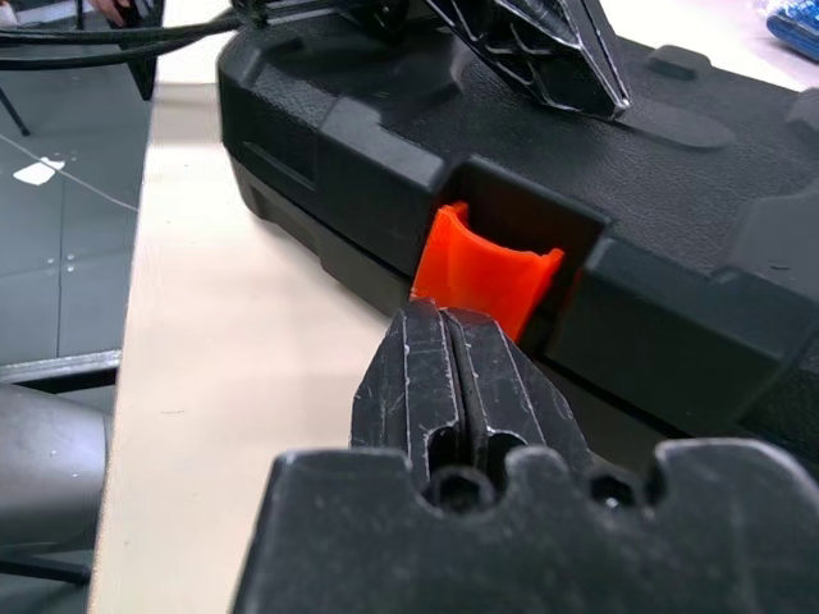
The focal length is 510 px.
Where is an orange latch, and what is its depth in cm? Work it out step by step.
Position in the image: (494, 265)
Edges: (425, 245), (544, 295)
Size in the image = sqrt((544 - 425)^2 + (295 - 245)^2) = 129 px
Real size ≈ 2.8 cm
Depth = focal length * real size / size in the image = 510 * 2.8 / 129 = 11.1 cm
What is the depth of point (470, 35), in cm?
14.3
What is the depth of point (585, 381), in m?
0.106
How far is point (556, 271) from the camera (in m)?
0.106
